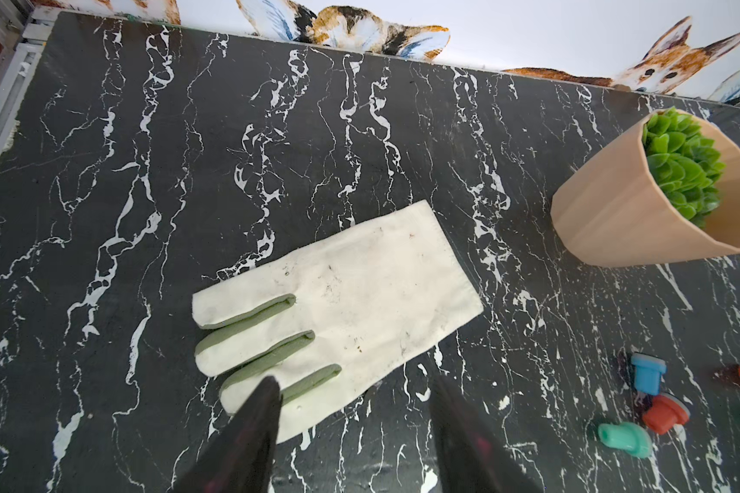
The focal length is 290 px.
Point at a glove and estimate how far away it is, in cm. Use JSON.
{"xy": [347, 297], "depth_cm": 27.5}
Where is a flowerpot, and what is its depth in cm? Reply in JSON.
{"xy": [617, 217], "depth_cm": 27.7}
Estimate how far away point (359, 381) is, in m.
0.254
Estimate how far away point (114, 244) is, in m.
0.261
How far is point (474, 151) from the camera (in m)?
0.381
